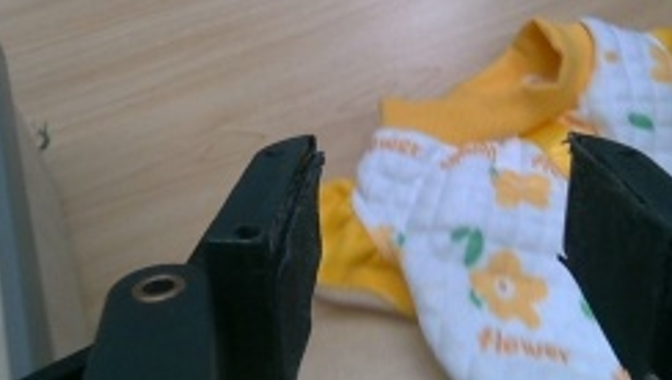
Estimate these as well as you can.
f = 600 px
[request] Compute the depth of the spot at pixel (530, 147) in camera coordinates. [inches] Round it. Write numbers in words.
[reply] Ten inches
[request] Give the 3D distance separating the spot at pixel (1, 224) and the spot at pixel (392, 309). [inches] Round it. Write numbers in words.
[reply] Five inches
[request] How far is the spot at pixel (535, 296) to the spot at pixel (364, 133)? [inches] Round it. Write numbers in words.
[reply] Four inches
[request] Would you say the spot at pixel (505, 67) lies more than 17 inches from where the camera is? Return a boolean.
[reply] False
